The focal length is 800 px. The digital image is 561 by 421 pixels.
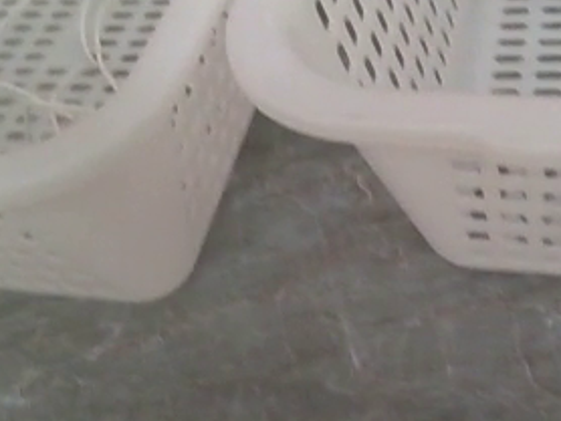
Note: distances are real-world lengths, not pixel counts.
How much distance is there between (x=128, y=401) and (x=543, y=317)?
13.0 cm

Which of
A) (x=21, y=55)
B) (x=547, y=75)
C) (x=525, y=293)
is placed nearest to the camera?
(x=525, y=293)

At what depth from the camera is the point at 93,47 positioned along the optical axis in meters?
0.364

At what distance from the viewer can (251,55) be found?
0.561 ft

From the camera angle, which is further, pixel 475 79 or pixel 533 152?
pixel 475 79

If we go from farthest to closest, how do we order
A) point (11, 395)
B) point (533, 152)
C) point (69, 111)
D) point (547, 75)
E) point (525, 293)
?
point (69, 111), point (547, 75), point (11, 395), point (525, 293), point (533, 152)

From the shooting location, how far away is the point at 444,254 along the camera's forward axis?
239 millimetres

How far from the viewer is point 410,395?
8.94 inches

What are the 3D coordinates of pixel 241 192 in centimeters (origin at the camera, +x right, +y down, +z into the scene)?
(-1.4, -0.6, 29.4)

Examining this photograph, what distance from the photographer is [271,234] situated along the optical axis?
27.8 cm

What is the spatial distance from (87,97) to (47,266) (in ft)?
0.392

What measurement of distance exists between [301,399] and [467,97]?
118mm

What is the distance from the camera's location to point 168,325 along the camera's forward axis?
0.868 ft

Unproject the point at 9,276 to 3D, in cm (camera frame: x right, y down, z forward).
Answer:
(-8.6, 2.2, 26.4)

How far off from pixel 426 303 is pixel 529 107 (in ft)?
0.363

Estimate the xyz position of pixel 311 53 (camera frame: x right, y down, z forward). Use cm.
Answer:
(0.8, -3.7, 18.8)

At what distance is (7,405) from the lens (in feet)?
0.851

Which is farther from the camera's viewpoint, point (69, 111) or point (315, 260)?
point (69, 111)

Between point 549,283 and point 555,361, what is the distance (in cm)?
2.7

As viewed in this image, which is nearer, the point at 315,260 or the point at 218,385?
the point at 218,385

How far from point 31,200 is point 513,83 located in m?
0.188

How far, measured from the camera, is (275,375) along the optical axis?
0.243 metres

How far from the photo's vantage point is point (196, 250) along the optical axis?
265mm
